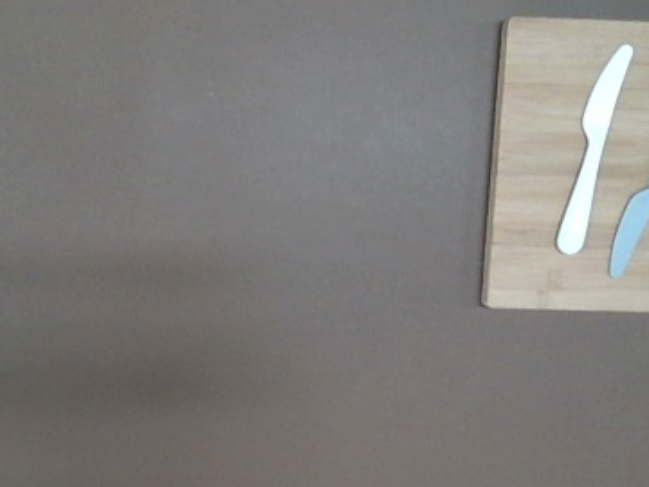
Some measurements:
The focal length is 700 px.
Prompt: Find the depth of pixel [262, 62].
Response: ~58.7 centimeters.

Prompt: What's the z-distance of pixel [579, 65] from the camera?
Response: ~60.0 centimeters.

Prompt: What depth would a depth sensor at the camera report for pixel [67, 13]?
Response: ~57.0 centimeters.

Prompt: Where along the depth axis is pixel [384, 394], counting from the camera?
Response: ~61.8 centimeters.

